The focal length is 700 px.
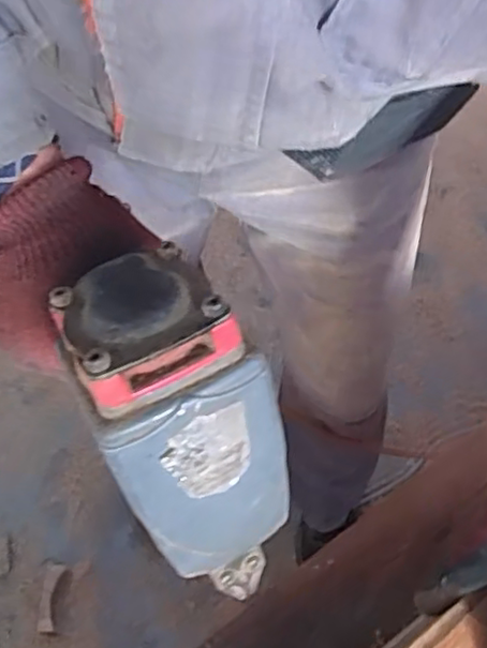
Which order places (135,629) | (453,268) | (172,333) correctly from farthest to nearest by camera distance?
(453,268) > (135,629) > (172,333)

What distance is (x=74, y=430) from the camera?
1286 mm

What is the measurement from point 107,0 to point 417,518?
576 mm

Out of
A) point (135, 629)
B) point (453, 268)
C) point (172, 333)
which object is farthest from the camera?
point (453, 268)

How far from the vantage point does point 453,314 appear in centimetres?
142.3

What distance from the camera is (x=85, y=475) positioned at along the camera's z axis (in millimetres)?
1254

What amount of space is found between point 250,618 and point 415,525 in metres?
0.182

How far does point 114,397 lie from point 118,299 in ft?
0.135

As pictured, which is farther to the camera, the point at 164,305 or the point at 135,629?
the point at 135,629

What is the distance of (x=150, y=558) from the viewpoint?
1.140 metres

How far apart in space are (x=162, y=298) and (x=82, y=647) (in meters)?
1.035

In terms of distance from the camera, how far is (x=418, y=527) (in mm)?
681

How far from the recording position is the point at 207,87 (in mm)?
290

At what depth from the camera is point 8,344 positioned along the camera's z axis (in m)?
0.362

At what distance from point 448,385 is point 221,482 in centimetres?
111.8

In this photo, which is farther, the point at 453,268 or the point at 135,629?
the point at 453,268

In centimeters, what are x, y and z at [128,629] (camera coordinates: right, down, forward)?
(-17.8, 47.6, 109.2)

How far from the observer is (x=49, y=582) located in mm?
1163

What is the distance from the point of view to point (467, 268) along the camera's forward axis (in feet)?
4.865

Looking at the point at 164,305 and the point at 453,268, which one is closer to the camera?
the point at 164,305

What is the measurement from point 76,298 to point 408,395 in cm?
112.7

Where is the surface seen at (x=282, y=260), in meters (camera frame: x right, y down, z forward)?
(0.040, -0.063, 0.714)

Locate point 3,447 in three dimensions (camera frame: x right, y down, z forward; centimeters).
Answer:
(-42.4, 22.0, 126.2)
